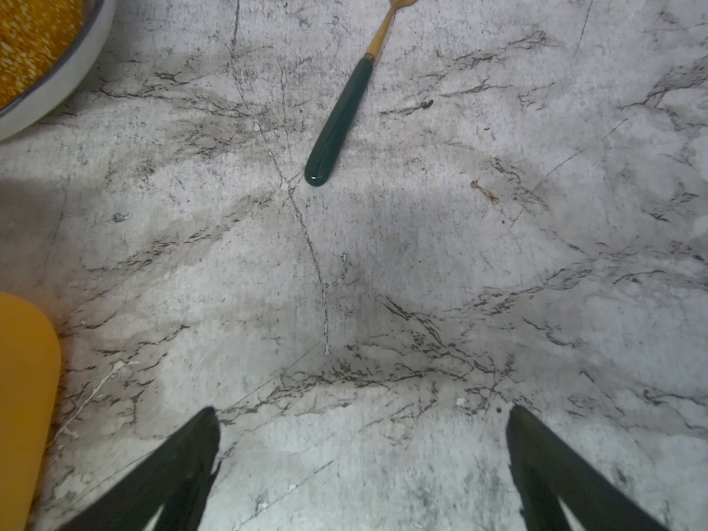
**Question:** Where along the depth axis is the surface at <236, 286>, counting from the camera (inches)?
**Answer:** 6.7 inches

**Question:** Estimate, in the real 3D scene, the distance from the surface at <675, 461> to the surface at <236, 286>. In inches, please.
**Answer:** 9.5 inches

**Question:** The surface at <147, 18> vs the surface at <118, 259>: is the first one nearer the camera? (Y/N)
**Answer:** N

**Question:** What's the z-distance of the surface at <87, 382> from the camera (inches)?
**Answer:** 6.4 inches

**Question:** Tell me the distance from the camera to the surface at <556, 403>. In inches, please.
**Answer:** 6.0 inches

**Question:** At what distance from the camera does the surface at <675, 461> appear (inches)?
**Answer:** 5.7 inches

